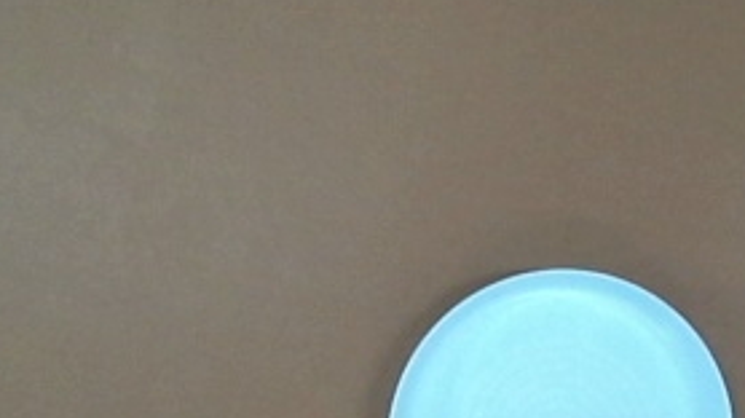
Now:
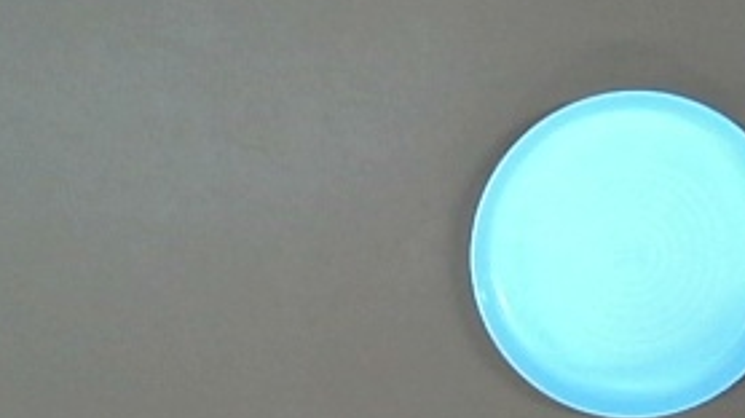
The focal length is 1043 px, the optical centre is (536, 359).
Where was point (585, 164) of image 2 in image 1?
[526, 337]
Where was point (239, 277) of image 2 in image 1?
[126, 394]
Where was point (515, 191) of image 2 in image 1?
[449, 353]
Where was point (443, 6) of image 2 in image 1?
[405, 148]
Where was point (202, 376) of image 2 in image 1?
out of view
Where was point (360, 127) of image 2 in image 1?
[293, 256]
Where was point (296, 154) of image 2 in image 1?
[216, 272]
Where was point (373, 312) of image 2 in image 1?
out of view
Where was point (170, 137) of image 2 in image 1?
[78, 229]
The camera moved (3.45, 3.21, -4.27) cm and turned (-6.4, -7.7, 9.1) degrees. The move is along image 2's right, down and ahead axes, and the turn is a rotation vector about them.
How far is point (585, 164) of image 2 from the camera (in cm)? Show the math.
Same point in image 1: (526, 337)
Lens distortion: small
Corrected for the turn = (526, 337) rotated by (6.4, 7.7, -9.1) degrees = (654, 210)
Disparity in x = 654 - 585 = 69 px
Pixels from centre = 654 - 536 = 118 px
Depth = (focal length * move right - pixels from centre * move ahead) / disparity = (1043 * 3.45 - 118 * (-4.27)) / 69 = (3598.35 - (-503.86)) / 69 = 4102.21 / 69 = 59.5 cm
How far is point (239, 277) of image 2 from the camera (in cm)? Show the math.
Same point in image 1: (126, 394)
Lens distortion: small
Corrected for the turn = (126, 394) rotated by (6.4, 7.7, -9.1) degrees = (281, 330)
Disparity in y = 330 - 277 = 53 px
Pixels from centre = 330 - 359 = -29 px
Depth = (focal length * move down - pixels from centre * move ahead) / disparity = (1043 * 3.21 - (-29) * (-4.27)) / 53 = (3348.03 - 123.83) / 53 = 3224.2 / 53 = 60.8 cm
